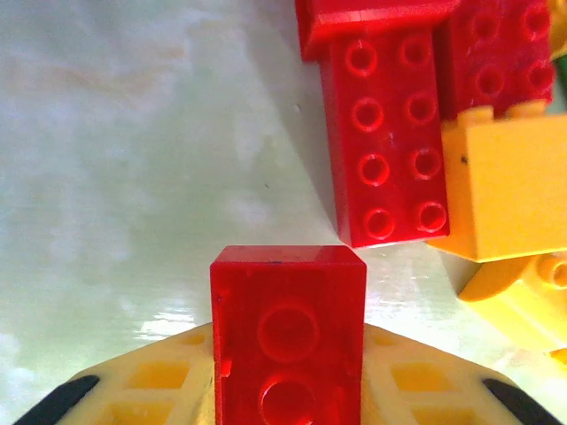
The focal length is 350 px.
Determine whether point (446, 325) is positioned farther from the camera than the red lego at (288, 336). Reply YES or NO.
YES.
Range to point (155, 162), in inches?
Close to 4.7 in.
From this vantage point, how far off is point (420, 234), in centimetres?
About 10.6 cm from the camera.
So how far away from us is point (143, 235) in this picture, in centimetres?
About 12.1 cm from the camera.
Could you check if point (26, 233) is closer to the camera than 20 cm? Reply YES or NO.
YES.
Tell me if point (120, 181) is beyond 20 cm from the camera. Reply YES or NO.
NO.
